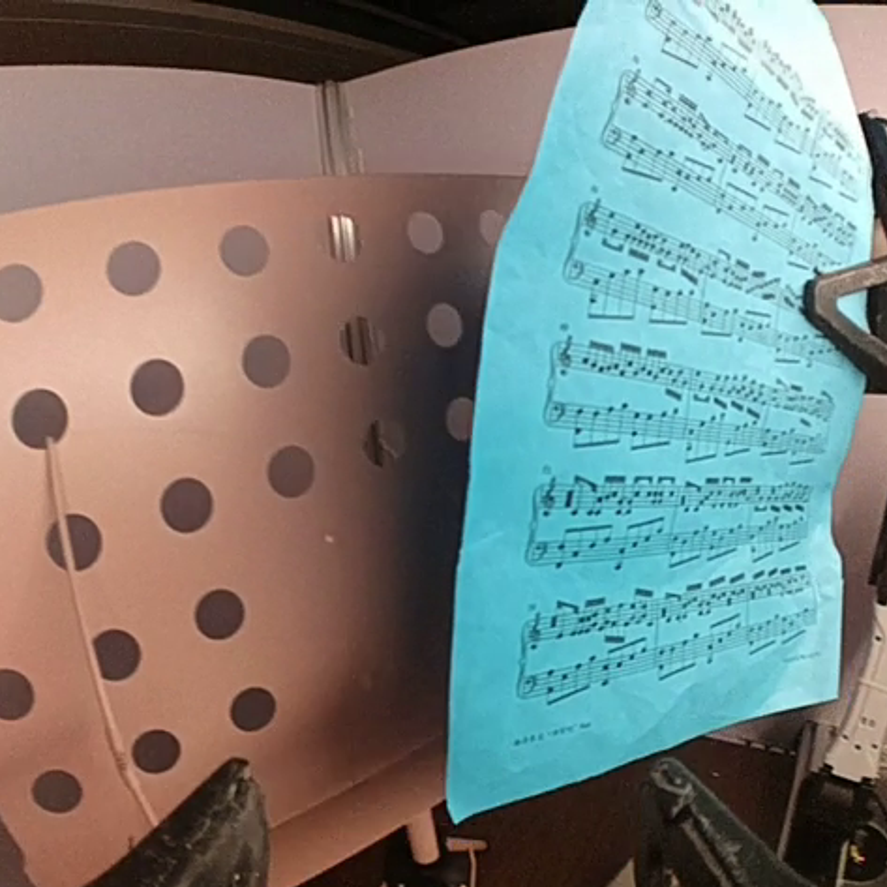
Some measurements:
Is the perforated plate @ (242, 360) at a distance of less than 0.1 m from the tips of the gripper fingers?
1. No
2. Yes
1. No
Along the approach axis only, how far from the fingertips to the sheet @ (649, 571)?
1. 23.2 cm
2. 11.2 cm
2. 11.2 cm
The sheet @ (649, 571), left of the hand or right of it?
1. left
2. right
2. right
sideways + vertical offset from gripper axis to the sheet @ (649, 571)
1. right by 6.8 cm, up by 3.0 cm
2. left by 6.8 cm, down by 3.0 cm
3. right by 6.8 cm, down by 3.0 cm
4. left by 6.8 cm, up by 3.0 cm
3. right by 6.8 cm, down by 3.0 cm
